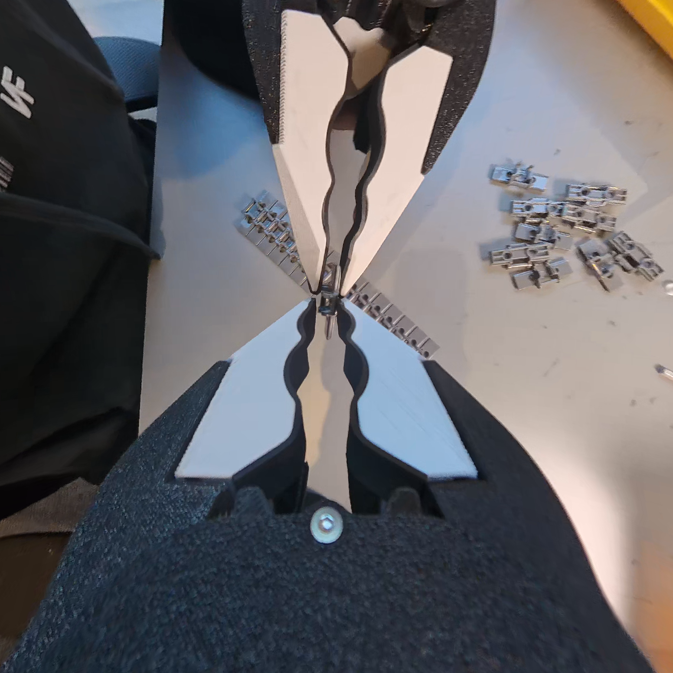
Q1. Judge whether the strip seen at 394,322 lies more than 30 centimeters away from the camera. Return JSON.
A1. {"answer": false}

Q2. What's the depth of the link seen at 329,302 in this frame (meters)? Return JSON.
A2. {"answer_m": 0.149}

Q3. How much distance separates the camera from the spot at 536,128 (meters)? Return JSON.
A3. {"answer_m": 0.221}

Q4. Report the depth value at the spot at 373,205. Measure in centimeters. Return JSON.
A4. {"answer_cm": 12.9}

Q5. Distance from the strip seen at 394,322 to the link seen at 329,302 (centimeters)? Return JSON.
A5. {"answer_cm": 8.8}

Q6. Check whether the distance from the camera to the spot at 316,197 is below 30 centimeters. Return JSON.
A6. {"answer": true}

